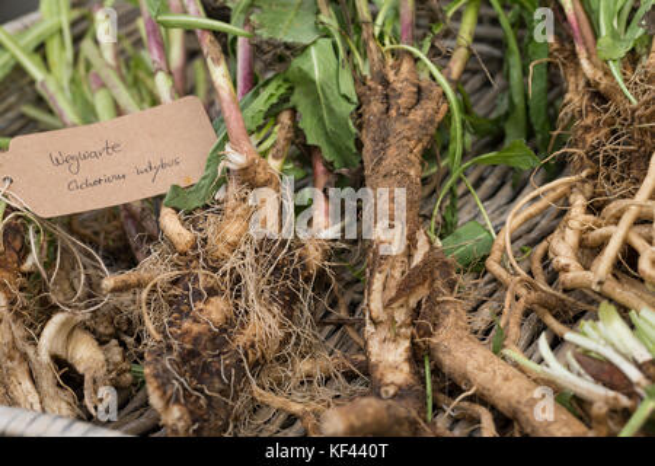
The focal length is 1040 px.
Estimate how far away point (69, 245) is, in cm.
55.2
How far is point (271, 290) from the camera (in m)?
0.53
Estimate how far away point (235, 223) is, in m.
0.53
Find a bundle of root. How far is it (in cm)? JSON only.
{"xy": [232, 321], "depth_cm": 51.2}
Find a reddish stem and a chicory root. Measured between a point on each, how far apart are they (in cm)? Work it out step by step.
Reddish stem: at (245, 64), depth ≈ 58.3 cm
Chicory root: at (74, 353), depth ≈ 52.6 cm
Offset in the image plane ≈ 17.5 cm
Depth offset = 58.3 − 52.6 = 5.7 cm
Straight-line distance = √(offset in the image plane² + depth offset²) = √(17.5² + 5.7²) = 18.4 cm
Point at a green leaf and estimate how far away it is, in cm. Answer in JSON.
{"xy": [252, 121], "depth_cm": 55.6}
